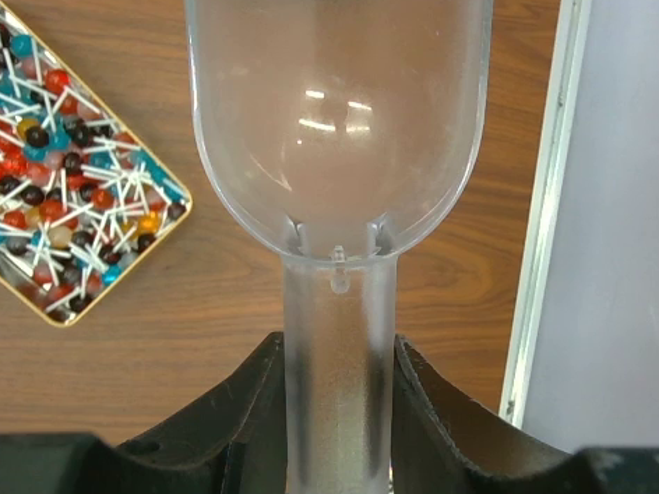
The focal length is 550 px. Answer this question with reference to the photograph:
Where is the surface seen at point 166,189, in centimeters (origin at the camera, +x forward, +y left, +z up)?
(37.9, 11.1, 3.9)

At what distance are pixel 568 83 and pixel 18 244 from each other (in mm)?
442

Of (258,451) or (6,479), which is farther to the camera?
(258,451)

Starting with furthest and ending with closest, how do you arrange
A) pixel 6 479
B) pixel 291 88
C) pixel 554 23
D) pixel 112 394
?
pixel 554 23, pixel 112 394, pixel 291 88, pixel 6 479

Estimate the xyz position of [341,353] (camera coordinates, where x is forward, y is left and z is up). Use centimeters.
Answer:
(11.9, -0.3, -2.3)

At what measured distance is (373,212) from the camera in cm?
11.3

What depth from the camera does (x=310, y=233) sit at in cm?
11.4

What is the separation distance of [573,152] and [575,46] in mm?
89

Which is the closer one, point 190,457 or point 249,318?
point 190,457

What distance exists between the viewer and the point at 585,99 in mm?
479

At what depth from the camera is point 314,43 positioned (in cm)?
10.0

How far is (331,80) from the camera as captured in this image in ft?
0.336

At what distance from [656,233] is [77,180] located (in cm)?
41.3

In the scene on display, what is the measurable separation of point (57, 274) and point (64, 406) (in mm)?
94

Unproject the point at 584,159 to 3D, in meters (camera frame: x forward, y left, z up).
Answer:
(0.479, -0.224, 0.076)

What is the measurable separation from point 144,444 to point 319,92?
6.7 centimetres

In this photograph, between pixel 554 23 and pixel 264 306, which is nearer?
pixel 264 306

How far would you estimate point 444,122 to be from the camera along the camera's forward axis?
0.357 ft

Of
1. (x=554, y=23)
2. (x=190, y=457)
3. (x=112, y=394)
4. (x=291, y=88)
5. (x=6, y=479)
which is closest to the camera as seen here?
(x=6, y=479)

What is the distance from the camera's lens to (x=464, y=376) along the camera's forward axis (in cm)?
45.2

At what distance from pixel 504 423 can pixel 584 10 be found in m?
0.488

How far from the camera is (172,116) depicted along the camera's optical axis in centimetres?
38.9

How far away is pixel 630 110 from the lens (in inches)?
17.70
